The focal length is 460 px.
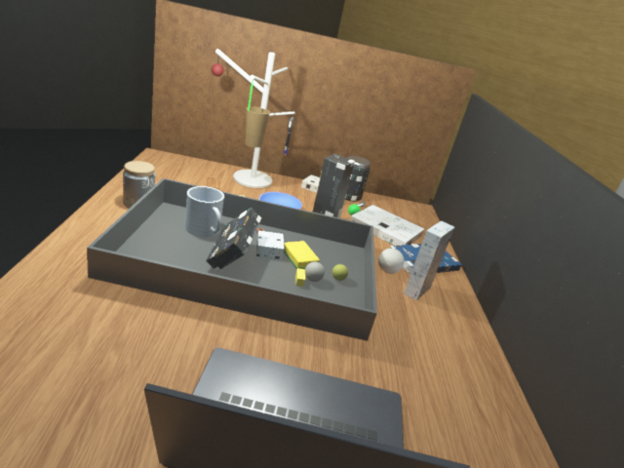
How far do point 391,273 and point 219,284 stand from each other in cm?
47.8

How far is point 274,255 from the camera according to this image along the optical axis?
1160 millimetres

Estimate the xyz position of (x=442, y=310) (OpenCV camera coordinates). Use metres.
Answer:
(0.317, 0.186, 1.119)

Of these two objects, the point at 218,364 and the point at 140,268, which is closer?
the point at 218,364

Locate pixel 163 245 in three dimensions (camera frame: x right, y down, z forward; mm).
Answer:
(-361, 27, 1116)

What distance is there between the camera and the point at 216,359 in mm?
819

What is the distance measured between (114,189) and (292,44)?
0.75 meters

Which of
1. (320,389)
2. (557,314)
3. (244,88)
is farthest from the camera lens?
(244,88)

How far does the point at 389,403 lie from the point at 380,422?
0.163 ft

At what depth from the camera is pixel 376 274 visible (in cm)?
120.4

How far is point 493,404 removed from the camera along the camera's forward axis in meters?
0.88

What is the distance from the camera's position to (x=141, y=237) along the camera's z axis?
1.13 metres

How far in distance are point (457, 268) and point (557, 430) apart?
0.56 meters

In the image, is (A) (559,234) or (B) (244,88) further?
(B) (244,88)

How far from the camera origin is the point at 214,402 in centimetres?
48.7

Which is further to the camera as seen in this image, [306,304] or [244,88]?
[244,88]

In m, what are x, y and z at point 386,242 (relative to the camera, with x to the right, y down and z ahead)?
(0.223, 0.025, 1.376)

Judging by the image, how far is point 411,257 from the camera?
4.192ft

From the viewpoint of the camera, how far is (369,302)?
1.01m

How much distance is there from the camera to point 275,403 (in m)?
0.76

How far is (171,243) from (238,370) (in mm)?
446

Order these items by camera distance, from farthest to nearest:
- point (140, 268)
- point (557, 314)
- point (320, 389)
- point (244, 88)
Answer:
point (244, 88), point (140, 268), point (557, 314), point (320, 389)

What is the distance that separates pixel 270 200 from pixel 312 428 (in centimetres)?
101.5
